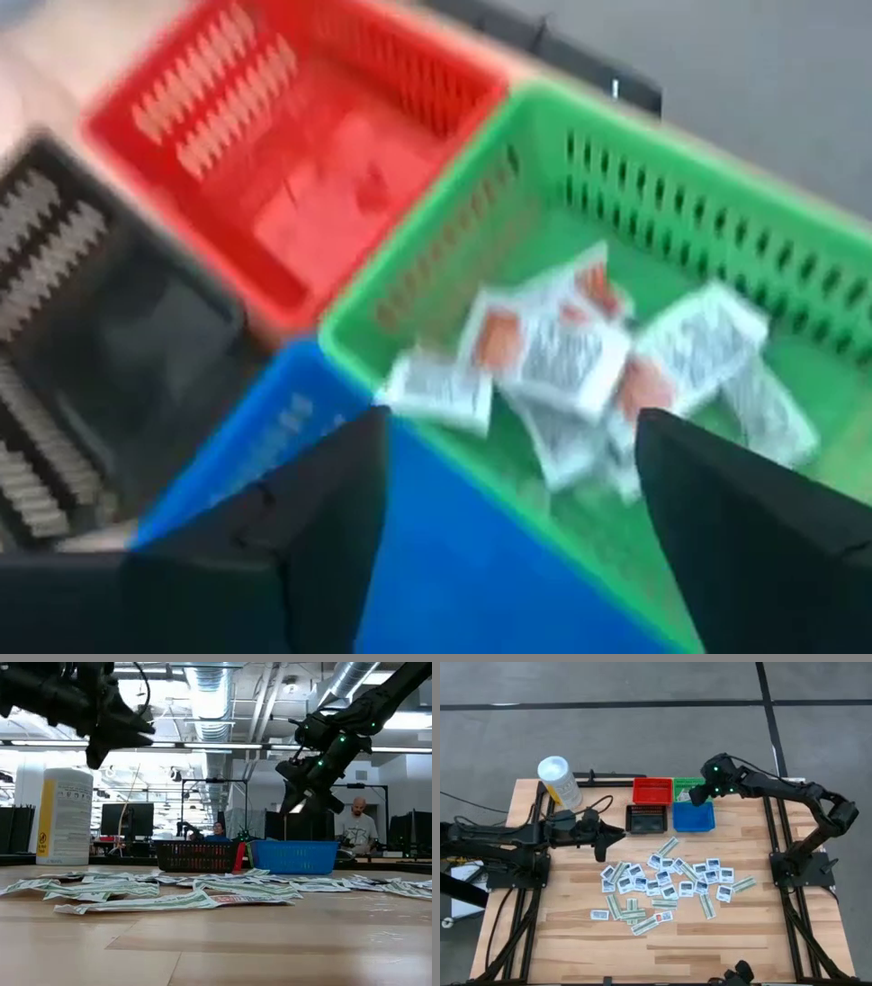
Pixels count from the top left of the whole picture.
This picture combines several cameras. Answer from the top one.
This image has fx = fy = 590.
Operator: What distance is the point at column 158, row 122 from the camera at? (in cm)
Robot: ~26.8 cm
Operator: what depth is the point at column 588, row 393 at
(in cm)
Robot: ~19.1 cm
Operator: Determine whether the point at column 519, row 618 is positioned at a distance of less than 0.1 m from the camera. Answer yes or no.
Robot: no
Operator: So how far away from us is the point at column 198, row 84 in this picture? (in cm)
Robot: ~27.1 cm
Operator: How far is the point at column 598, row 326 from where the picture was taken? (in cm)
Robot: ~19.5 cm
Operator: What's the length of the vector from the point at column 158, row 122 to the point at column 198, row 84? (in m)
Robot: ~0.025 m
